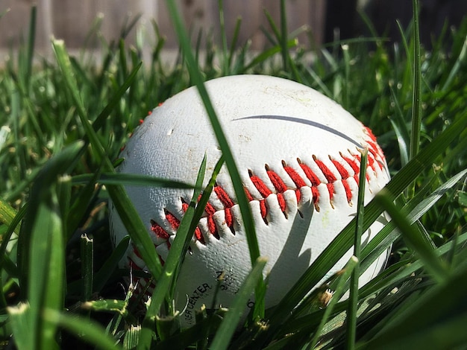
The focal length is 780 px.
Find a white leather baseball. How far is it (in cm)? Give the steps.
Position in the image: (271, 173)
Edges: (110, 223), (379, 147)
Apparent size = √((379 - 110)² + (223 - 147)²) = 280 px
Actual size ≈ 7.2 cm
Depth = focal length × actual size / apparent size = 780 × 7.2 / 280 = 20.1 cm
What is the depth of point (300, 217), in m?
0.198
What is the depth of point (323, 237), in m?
0.199
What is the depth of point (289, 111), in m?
0.215
